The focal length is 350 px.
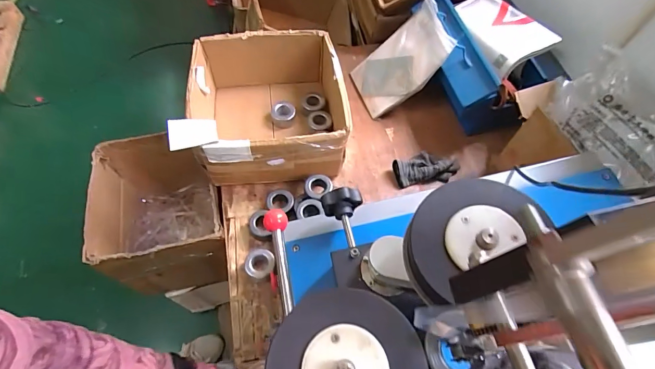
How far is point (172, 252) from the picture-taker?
0.77 metres

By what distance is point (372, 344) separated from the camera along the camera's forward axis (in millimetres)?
291

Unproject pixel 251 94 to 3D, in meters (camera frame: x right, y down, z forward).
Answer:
(-0.206, -0.244, 0.956)

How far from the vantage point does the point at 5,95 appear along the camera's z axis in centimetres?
170.6

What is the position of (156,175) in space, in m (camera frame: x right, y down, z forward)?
(-0.495, -0.026, 1.014)

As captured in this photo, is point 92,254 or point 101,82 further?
point 101,82

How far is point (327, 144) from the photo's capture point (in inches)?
28.68

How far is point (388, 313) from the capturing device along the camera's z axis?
30.1cm

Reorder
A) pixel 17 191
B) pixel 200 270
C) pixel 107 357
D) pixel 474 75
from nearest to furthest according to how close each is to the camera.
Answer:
pixel 107 357
pixel 474 75
pixel 200 270
pixel 17 191

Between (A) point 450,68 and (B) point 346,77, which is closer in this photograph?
(A) point 450,68

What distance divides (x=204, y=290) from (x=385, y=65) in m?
0.94

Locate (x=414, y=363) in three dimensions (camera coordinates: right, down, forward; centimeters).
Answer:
(7.0, 14.5, 28.3)

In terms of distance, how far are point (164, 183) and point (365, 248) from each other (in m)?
0.79

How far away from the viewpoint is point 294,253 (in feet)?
1.87

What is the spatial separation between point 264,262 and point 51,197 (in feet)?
5.15

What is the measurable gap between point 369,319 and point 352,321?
0.01 meters

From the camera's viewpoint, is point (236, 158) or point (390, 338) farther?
point (236, 158)

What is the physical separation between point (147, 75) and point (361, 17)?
1.41m

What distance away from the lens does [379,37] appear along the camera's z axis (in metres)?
1.06

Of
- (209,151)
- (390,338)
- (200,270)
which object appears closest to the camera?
(390,338)

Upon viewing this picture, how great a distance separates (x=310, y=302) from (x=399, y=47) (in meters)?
0.80

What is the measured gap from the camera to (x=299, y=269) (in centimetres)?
55.8

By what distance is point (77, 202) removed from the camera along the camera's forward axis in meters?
1.75
